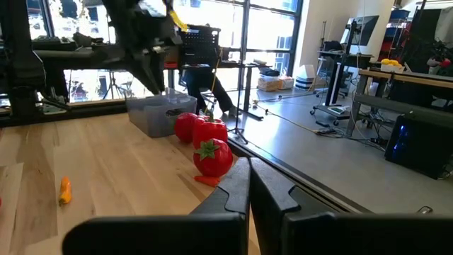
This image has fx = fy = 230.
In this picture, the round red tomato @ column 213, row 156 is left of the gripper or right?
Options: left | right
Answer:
left
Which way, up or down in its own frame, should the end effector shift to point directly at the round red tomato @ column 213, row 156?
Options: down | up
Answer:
down
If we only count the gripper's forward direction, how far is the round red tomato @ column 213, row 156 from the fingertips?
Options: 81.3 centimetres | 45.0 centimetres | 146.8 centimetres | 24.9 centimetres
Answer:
24.9 centimetres
